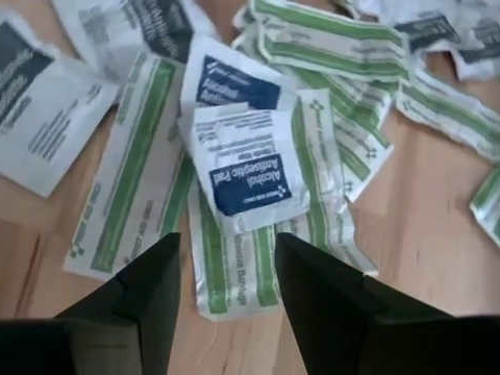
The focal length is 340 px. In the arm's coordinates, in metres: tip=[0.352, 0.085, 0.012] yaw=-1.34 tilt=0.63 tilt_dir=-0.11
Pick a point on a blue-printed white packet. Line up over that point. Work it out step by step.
Blue-printed white packet: pixel (247, 166)
Spot straight below the gripper: (218, 247)
Error right in the picture ≈ 0.010 m
Error up in the picture ≈ 0.030 m
Picture right, in the arm's axes = (cos(yaw), sin(yaw)) = (cos(-1.34), sin(-1.34)) = (0.229, -0.973)
Picture up, in the arm's axes = (-sin(yaw), cos(yaw)) = (0.973, 0.229)
Move = error right · picture right + error up · picture up = 0.010 · (0.229, -0.973) + 0.030 · (0.973, 0.229) = (0.031, -0.003) m
Target = tip + move = (0.352, 0.085) + (0.031, -0.003) = (0.383, 0.082) m
Distance to move = √(0.031² + (-0.003)²) = 0.031 m
Already lined up (within 0.02 m)? 0.031 ≥ 0.02, so no
